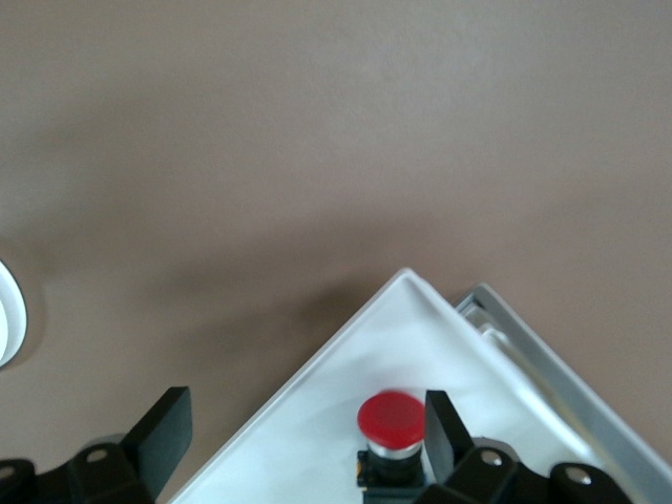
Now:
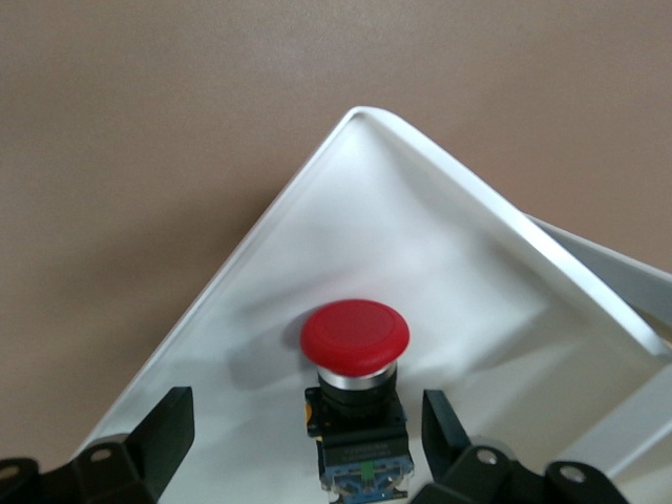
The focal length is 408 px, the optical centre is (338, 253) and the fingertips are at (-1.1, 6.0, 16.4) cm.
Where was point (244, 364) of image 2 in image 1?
[317, 426]
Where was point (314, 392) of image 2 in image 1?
[363, 454]
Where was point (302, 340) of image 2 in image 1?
[358, 417]
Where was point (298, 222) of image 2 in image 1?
[361, 338]
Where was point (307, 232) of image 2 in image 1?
[367, 345]
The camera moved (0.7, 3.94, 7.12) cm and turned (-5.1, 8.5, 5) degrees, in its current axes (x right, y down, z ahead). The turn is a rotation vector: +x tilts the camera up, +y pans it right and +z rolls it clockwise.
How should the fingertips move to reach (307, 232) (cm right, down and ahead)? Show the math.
Same point in image 1: (367, 345)
Lens distortion: small
Without the rotation = (367, 345) rotated by (5.1, -8.5, -5) degrees = (313, 307)
Parallax in y = 307 - 232 = 75 px
Pixels from centre = 307 - 253 = 54 px
Depth = (focal length * move down - pixels from centre * move ahead) / parallax = (408 * 3.94 - 54 * 7.12) / 75 = (1607.52 - 384.48) / 75 = 1223.04 / 75 = 16.3 cm
Right of the camera = (x - centre x) * depth / focal length = (307 - 338) * 16.3 / 408 = -1.2 cm
Down from the camera = (y - centre y) * depth / focal length = (232 - 253) * 16.3 / 408 = -0.8 cm
From the fingertips = (right, down, depth) - fingertips = (-1.2, -0.8, 16.3) - (-1.1, 6.0, 16.4) = (-0.1, -6.8, -0.1) cm
Between the fingers? no
